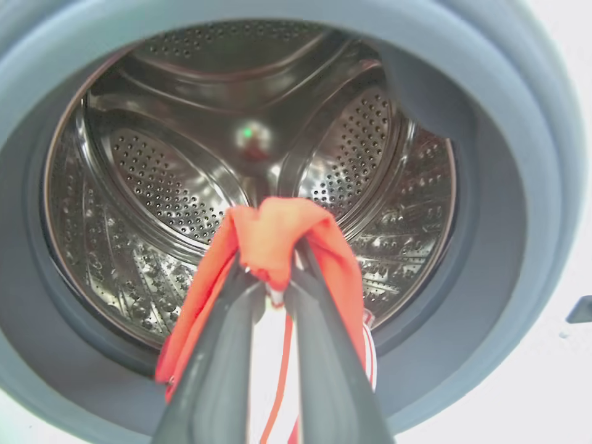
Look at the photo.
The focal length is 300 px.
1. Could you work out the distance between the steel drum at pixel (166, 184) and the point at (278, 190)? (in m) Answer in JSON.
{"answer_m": 0.199}
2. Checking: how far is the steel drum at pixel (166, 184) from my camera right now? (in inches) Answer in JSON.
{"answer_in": 20.9}
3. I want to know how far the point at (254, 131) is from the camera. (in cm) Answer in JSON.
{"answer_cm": 48.8}
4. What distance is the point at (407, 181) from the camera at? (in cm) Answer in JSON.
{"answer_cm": 51.2}
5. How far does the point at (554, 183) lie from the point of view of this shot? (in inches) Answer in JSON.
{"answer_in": 5.7}
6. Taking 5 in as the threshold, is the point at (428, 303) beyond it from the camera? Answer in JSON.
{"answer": true}
